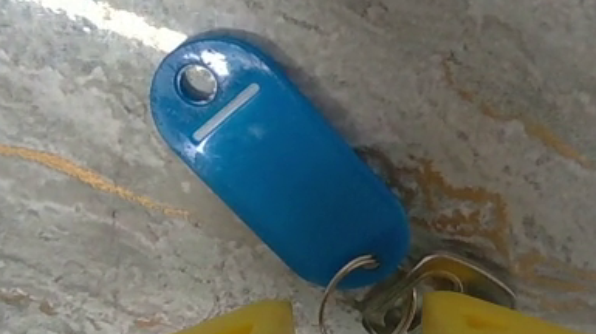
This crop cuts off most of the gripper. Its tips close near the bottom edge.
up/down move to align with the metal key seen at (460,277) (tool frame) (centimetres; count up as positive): +0.1
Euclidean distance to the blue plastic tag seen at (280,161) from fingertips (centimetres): 2.8
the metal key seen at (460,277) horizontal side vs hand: right
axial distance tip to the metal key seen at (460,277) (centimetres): 0.9
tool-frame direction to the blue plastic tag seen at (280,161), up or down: up
